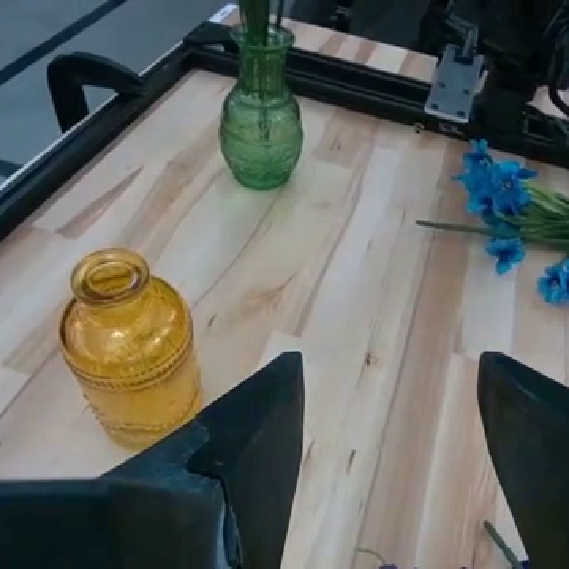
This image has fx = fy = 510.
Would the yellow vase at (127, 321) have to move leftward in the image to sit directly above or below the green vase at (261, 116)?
no
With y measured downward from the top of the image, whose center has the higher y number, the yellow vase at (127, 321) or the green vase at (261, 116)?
the yellow vase
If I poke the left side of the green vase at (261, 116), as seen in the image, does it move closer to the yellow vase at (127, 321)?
no
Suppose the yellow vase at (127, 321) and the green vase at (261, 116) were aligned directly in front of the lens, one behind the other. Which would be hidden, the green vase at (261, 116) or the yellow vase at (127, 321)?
the green vase
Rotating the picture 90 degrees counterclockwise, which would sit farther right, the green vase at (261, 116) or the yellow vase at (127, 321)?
the yellow vase
